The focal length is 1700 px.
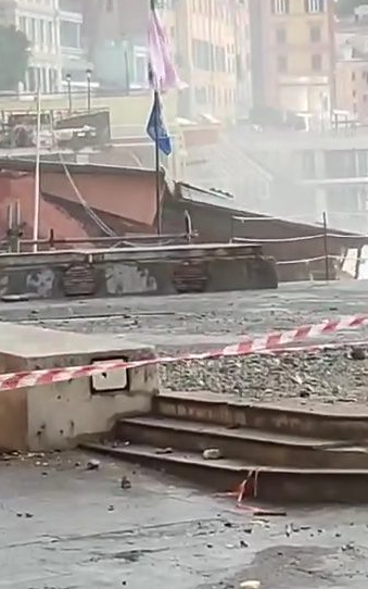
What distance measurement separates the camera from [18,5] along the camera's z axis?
77.8m

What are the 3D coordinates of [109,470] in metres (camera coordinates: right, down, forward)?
(-0.43, 1.00, 9.69)

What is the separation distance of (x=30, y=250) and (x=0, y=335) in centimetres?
2405

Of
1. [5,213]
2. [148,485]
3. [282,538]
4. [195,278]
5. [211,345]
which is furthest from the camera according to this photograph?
[5,213]

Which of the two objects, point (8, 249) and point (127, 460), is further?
point (8, 249)

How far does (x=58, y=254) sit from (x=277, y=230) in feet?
67.3

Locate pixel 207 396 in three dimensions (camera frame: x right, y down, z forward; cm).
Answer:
(15, 63, 1051)

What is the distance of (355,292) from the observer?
24959mm

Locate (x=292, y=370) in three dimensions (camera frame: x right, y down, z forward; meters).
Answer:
(0.78, 0.54, 12.18)

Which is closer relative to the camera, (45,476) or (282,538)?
(282,538)

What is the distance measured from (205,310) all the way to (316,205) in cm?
5684

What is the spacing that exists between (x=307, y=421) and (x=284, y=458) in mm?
357

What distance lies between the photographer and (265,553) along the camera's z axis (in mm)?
7393

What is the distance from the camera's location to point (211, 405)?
399 inches

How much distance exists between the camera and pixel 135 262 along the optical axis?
82.4ft

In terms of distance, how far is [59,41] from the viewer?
7844 centimetres

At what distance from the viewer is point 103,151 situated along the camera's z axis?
5989cm

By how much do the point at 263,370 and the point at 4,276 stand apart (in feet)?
41.4

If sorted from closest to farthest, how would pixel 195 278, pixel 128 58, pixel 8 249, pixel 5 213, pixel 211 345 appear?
pixel 211 345 < pixel 195 278 < pixel 8 249 < pixel 5 213 < pixel 128 58

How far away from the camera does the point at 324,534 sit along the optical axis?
305 inches

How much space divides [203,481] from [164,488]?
0.77ft

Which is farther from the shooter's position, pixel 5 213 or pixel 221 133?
pixel 221 133

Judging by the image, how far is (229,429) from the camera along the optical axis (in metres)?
9.74
